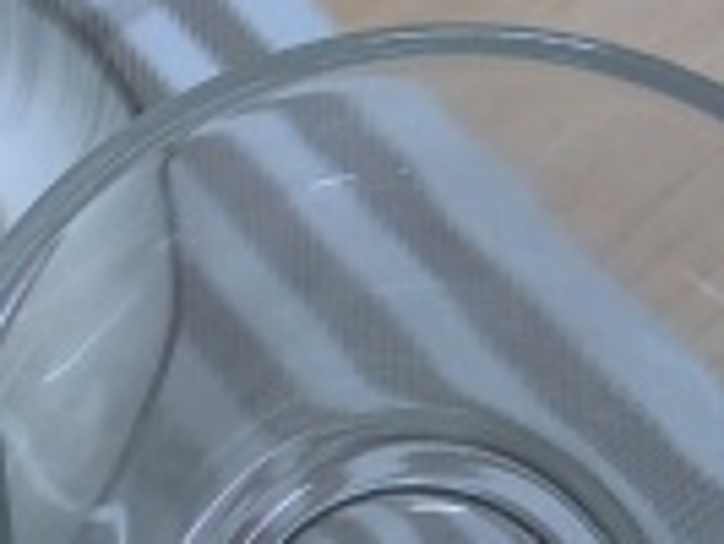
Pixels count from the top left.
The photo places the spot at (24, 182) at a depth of 25.1 cm.
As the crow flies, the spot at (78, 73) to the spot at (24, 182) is 3.0 cm.
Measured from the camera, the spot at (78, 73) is 26.5 cm away.
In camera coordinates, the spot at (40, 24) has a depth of 27.4 cm.
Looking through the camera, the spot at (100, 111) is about 25.9 cm away.
